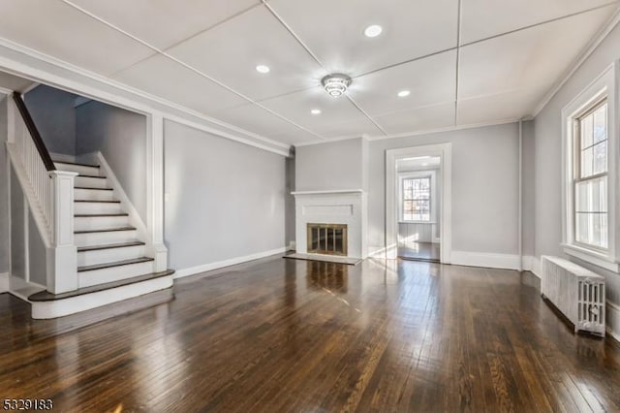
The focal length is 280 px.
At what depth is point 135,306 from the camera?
3080 millimetres

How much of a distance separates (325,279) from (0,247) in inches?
176

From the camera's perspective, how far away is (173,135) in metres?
4.32

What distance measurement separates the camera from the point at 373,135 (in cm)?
578

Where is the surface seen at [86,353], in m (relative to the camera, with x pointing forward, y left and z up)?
(2.10, 1.70, -1.12)

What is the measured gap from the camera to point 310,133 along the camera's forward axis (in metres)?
5.65

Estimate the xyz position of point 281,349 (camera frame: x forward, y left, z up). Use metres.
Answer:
(2.16, 0.22, -1.12)

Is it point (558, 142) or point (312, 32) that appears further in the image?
point (558, 142)

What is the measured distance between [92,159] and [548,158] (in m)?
7.47

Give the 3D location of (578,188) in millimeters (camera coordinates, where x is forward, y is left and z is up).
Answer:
(3146, -3068, 205)

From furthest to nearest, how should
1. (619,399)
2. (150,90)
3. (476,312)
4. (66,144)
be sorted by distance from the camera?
1. (66,144)
2. (150,90)
3. (476,312)
4. (619,399)

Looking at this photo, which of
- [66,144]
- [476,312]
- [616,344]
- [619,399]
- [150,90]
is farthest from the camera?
[66,144]

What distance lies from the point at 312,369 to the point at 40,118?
21.1ft

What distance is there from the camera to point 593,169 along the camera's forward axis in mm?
2916

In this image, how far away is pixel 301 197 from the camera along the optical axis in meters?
6.41

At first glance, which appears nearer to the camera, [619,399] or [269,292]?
[619,399]

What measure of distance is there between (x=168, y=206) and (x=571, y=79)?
5509 millimetres

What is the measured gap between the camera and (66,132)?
17.4ft

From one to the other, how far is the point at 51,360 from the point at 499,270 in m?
5.79

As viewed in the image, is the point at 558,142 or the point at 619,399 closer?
the point at 619,399

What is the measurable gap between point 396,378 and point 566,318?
84.9 inches

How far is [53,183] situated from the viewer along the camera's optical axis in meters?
2.98

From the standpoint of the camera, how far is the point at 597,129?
9.37 ft
